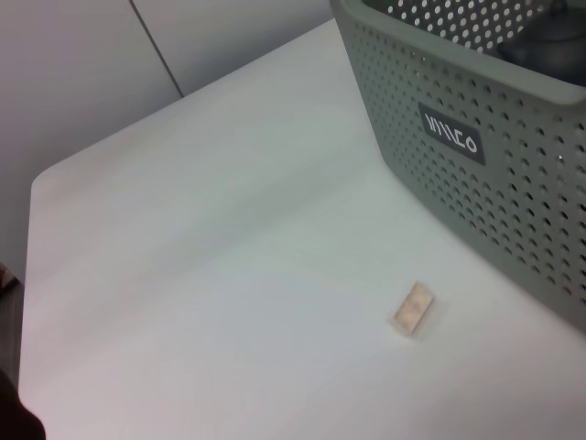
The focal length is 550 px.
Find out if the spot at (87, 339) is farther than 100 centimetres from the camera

no

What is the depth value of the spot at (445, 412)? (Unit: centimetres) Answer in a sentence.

Seen from the camera, the spot at (445, 412) lies at a depth of 29.7 centimetres.

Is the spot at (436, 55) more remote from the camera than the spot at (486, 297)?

no

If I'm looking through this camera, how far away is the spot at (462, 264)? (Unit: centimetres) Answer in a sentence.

The estimated depth of the spot at (462, 264) from the camera is 36.6 centimetres.

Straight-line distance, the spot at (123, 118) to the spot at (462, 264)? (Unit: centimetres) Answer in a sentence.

A straight line from the spot at (123, 118) to the spot at (462, 264) would be 58.0 centimetres long.

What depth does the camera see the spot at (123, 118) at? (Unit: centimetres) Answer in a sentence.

The spot at (123, 118) has a depth from the camera of 78.9 centimetres.

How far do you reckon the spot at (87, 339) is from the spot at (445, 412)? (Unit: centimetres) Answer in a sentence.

The vector from the spot at (87, 339) to the spot at (445, 412) has a length of 28.8 centimetres.

